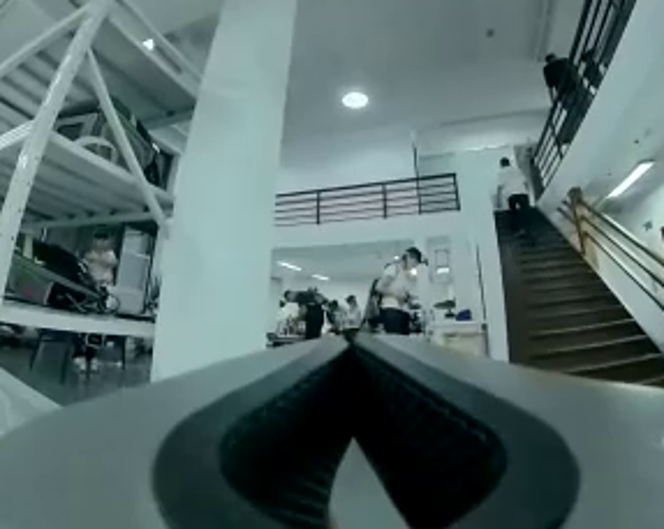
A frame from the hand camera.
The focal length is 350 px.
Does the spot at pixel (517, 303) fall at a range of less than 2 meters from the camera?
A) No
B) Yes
A

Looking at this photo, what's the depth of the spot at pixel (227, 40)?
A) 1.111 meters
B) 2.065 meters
A

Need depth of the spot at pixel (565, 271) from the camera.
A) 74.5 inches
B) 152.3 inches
B

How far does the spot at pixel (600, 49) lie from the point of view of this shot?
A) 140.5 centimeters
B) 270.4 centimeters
B

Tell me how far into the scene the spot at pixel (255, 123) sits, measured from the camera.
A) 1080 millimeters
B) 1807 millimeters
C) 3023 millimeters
A

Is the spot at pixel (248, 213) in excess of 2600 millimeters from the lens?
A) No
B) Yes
A

